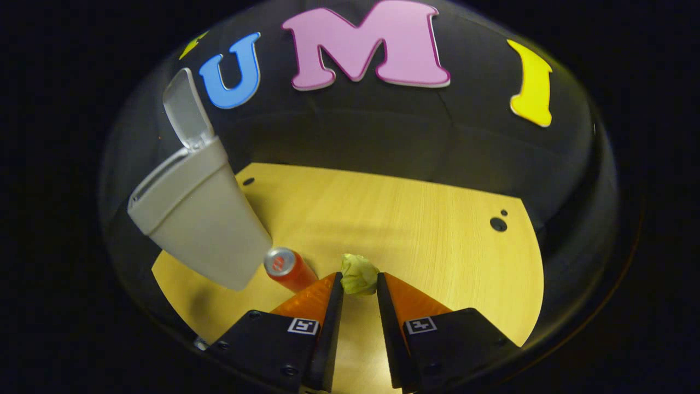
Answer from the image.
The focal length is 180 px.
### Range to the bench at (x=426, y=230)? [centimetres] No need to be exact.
36 cm

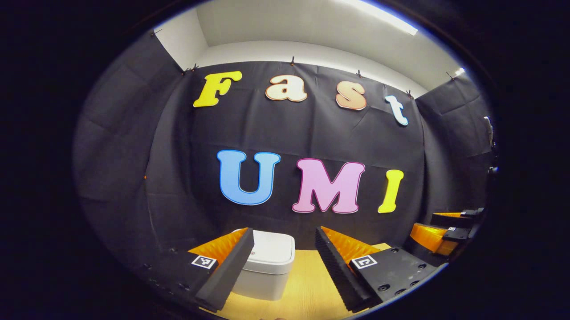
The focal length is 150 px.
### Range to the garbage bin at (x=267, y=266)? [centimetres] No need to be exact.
25 cm

